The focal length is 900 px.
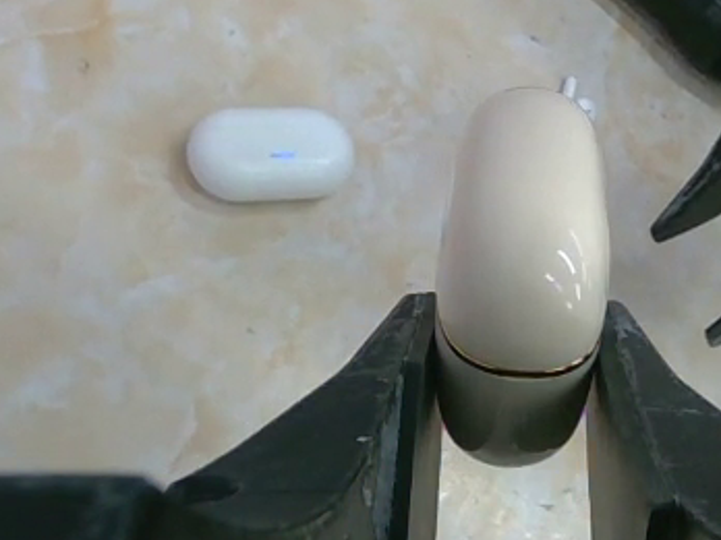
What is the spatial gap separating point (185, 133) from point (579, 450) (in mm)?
213

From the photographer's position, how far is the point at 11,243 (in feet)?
1.15

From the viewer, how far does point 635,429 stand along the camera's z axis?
0.292ft

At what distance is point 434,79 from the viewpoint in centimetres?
43.5

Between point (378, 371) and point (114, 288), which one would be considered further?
point (114, 288)

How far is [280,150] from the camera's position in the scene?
0.37 metres

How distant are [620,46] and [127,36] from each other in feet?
0.85

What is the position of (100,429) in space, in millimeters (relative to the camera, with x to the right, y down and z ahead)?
(-88, 55, 334)

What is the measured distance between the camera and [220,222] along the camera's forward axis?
1.233ft

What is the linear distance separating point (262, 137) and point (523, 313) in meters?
0.27

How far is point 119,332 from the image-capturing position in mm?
348

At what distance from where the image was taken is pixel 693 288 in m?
0.43

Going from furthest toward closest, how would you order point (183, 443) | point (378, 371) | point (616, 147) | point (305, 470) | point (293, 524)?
point (616, 147) → point (183, 443) → point (378, 371) → point (305, 470) → point (293, 524)

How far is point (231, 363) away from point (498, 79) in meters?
0.20

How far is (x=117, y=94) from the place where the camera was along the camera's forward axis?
0.39m

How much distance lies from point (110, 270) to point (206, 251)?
3.6 cm

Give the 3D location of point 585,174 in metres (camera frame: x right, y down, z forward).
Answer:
(0.032, -0.013, 0.122)

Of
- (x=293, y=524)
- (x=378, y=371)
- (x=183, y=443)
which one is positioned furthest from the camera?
(x=183, y=443)

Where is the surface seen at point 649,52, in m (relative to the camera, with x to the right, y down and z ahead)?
(0.165, -0.124, 0.487)

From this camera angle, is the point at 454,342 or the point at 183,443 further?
the point at 183,443

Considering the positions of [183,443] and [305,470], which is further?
[183,443]

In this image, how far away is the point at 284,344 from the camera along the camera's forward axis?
0.36 meters

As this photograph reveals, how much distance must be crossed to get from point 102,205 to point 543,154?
272mm
